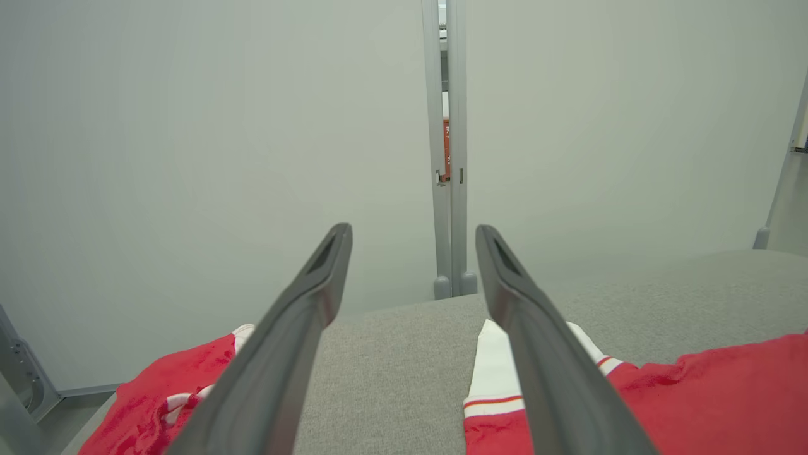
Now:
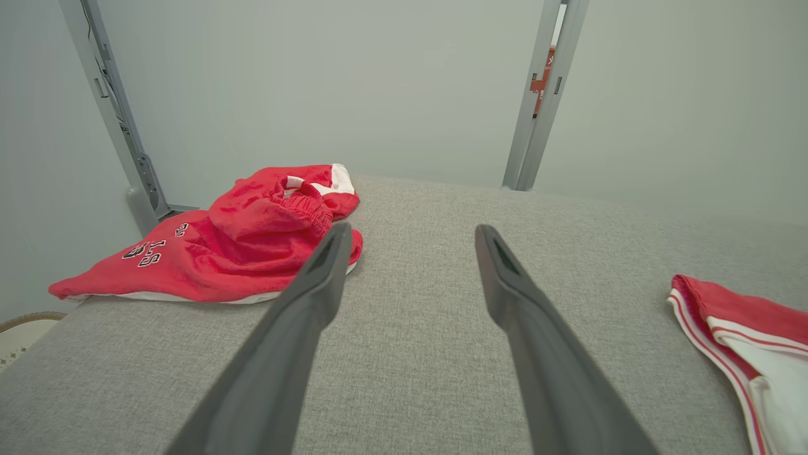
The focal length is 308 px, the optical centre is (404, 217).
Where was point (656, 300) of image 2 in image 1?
hidden
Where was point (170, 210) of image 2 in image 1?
[62, 397]
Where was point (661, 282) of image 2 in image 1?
hidden
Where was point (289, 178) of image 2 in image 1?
[170, 401]
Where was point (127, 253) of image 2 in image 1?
out of view
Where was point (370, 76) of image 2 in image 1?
[276, 204]
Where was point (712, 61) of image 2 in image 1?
[583, 130]
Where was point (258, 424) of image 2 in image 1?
on the gripper
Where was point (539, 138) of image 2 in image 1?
[458, 225]
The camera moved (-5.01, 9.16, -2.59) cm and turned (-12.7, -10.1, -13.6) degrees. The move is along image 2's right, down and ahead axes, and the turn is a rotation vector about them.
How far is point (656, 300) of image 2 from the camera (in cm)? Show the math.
In image 1: hidden, so can't triangulate
Depth by eye: about 26.4 cm
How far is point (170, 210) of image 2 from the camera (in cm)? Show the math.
In image 1: (62, 397)
Lens distortion: too large to triangulate
Depth by eye: about 91.0 cm
